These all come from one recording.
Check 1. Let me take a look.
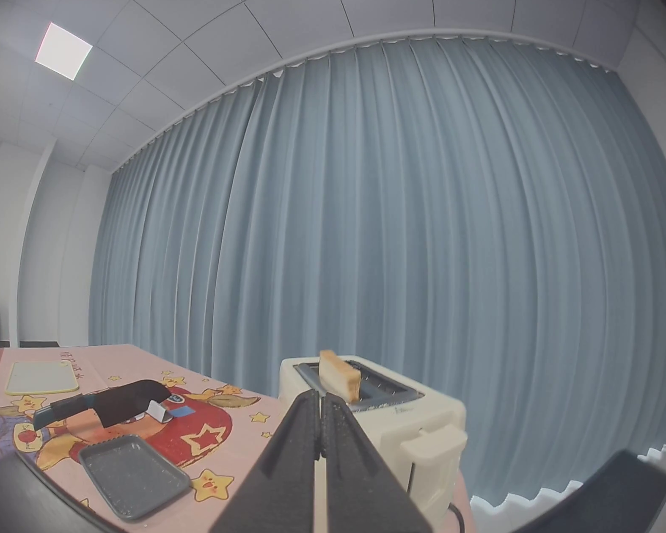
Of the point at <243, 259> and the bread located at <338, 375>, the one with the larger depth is the point at <243, 259>.
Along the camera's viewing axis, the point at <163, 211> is 61.5 inches out.
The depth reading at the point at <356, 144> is 42.0 inches.
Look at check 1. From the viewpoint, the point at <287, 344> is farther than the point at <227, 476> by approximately 32.0 inches.
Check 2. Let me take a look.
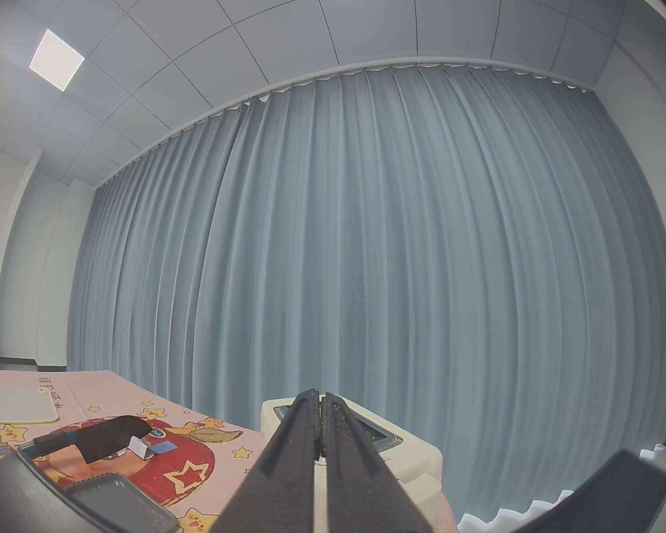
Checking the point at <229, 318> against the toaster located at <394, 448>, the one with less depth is the toaster located at <394, 448>.
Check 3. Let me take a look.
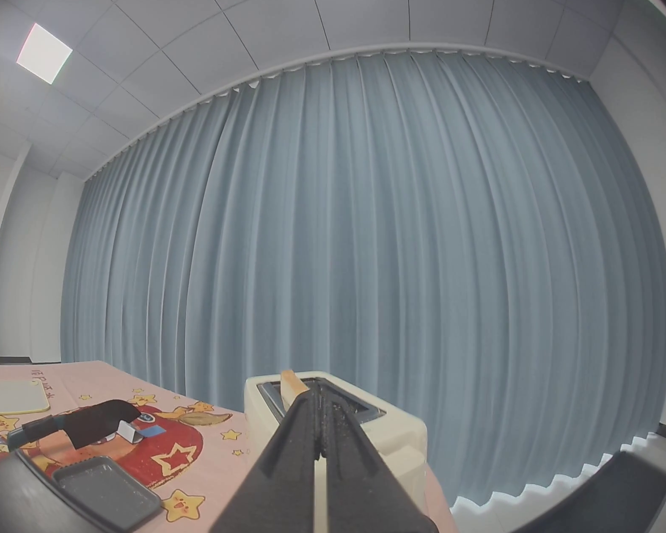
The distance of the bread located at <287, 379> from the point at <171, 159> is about 82.9 inches.
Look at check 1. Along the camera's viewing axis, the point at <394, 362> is 33.3 inches out.
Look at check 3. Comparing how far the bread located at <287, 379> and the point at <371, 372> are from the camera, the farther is the point at <371, 372>.
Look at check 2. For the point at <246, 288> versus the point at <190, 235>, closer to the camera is the point at <246, 288>.
